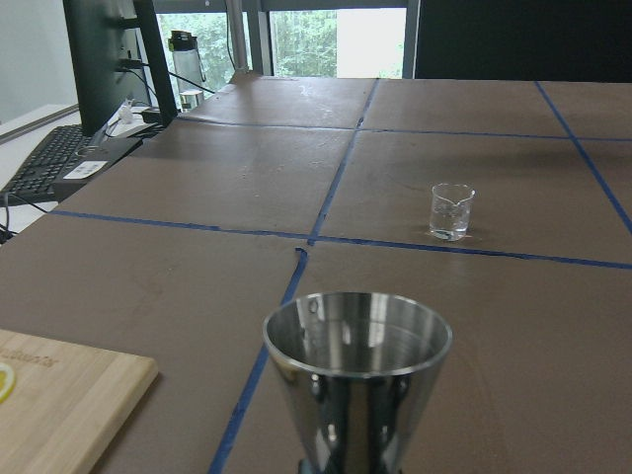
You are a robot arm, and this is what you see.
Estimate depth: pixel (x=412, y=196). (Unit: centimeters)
68
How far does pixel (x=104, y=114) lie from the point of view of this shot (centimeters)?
89
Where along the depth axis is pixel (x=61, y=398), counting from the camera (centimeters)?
37
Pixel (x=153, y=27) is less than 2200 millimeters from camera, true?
yes
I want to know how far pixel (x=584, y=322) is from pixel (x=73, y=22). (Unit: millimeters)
843
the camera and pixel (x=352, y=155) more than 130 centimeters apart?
no
